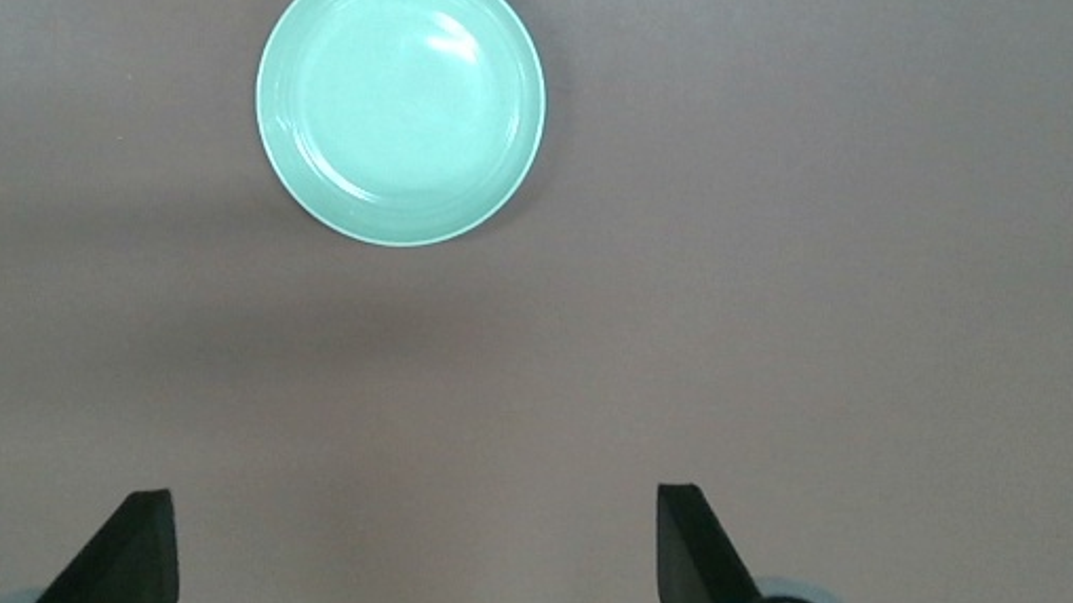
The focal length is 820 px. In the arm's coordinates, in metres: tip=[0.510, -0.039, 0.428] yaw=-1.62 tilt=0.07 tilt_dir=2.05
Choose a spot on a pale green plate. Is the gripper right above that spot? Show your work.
Pale green plate: pixel (397, 85)
Where the gripper would land: (484, 201)
Error right in the image ~ -0.061 m
Error up in the image ~ 0.080 m
Image right, in the arm's axes = (cos(yaw), sin(yaw)) = (cos(-1.62), sin(-1.62)) = (-0.049, -0.999)
Image up, in the arm's axes = (-sin(yaw), cos(yaw)) = (0.999, -0.049)
Move = error right * image right + error up * image up = -0.061 * (-0.049, -0.999) + 0.080 * (0.999, -0.049) = (0.083, 0.057) m
Goal = tip + move = (0.510, -0.039) + (0.083, 0.057) = (0.593, 0.018) m
Length of the move = sqrt(0.083**2 + 0.057**2) = 0.101 m
Lined up (within 0.02 m)? 0.101 >= 0.02, so no
